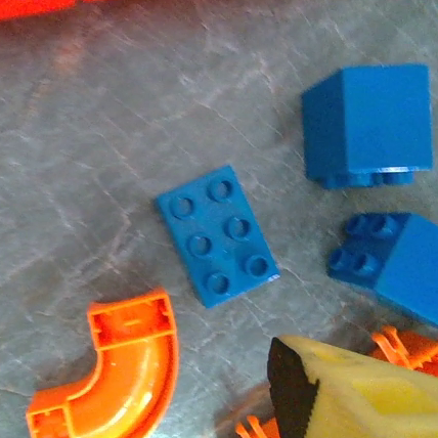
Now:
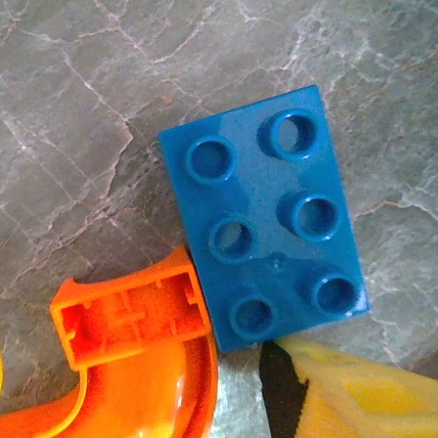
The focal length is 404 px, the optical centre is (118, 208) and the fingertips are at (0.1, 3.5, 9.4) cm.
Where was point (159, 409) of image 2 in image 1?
[143, 380]
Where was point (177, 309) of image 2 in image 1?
[157, 318]
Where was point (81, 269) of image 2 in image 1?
[95, 298]
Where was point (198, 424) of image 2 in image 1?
[166, 392]
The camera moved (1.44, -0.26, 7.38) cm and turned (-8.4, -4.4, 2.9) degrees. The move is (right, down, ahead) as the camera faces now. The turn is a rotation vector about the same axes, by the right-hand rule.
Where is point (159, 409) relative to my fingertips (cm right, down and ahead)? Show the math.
Match in image 1: (143, 380)
Lens distortion: small
With the camera's turn undone = (143, 380) rotated by (8.4, 4.4, -2.9) degrees = (179, 313)
Disparity in y = 313 − 409 = -96 px
Pixels from centre = 313 − 208 = 105 px
Depth = (focal length × move down − pixels from centre × move ahead) ÷ disparity = (404 × (-0.26) − 105 × 7.38) ÷ (-96) = (-105.04 − 774.9) ÷ (-96) = -879.94 ÷ (-96) = 9.2 cm
Right of the camera = (x − centre x) × depth ÷ focal length = (159 − 118) × 9.2 ÷ 404 = 0.9 cm
Down from the camera = (y − centre y) × depth ÷ focal length = (409 − 208) × 9.2 ÷ 404 = 4.6 cm
From the fingertips = (right, down, depth) − fingertips = (0.9, 4.6, 9.2) − (0.1, 3.5, 9.4) = (0.8, 1.1, -0.2) cm
Would the fingertips close on that exact spot? yes
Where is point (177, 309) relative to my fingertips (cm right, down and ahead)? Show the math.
Match in image 1: (157, 318)
Lens distortion: small
With the camera's turn undone = (157, 318) rotated by (8.4, 4.4, -2.9) degrees = (191, 254)
Disparity in y = 254 − 309 = -55 px
Pixels from centre = 254 − 208 = 46 px
Depth = (focal length × move down − pixels from centre × move ahead) ÷ disparity = (404 × (-0.26) − 46 × 7.38) ÷ (-55) = (-105.04 − 339.48) ÷ (-55) = -444.52 ÷ (-55) = 8.1 cm
Right of the camera = (x − centre x) × depth ÷ focal length = (177 − 118) × 8.1 ÷ 404 = 1.2 cm
Down from the camera = (y − centre y) × depth ÷ focal length = (309 − 208) × 8.1 ÷ 404 = 2.0 cm
From the fingertips = (right, down, depth) − fingertips = (1.2, 2.0, 8.1) − (0.1, 3.5, 9.4) = (1.1, -1.5, -1.3) cm
Would the fingertips close on that exact spot? no
